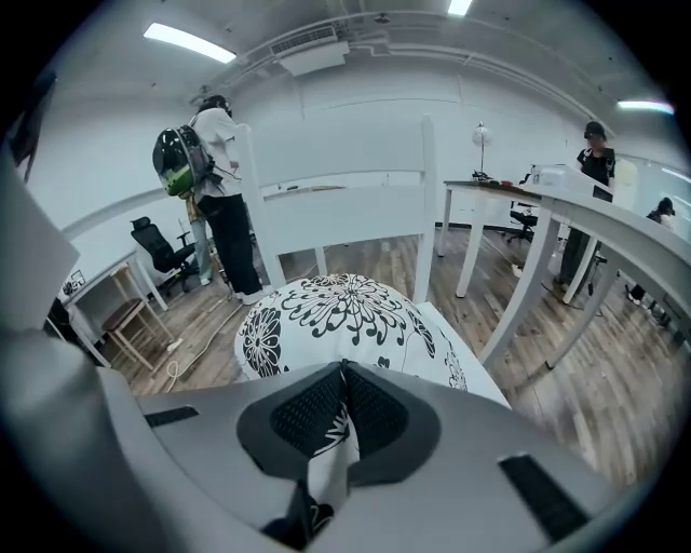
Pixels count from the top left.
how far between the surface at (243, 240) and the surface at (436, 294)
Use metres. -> 1.400 m
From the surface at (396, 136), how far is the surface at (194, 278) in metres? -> Estimated: 2.670 m.
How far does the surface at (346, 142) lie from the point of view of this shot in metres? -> Approximately 0.202 m.
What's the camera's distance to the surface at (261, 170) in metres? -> Maybe 0.203 m.
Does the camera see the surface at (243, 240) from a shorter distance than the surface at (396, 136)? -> nope
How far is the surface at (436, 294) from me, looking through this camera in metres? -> The depth is 1.060 m.
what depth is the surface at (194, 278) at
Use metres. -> I'd estimate 1.756 m.
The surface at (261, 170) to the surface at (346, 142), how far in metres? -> Roughly 0.134 m.
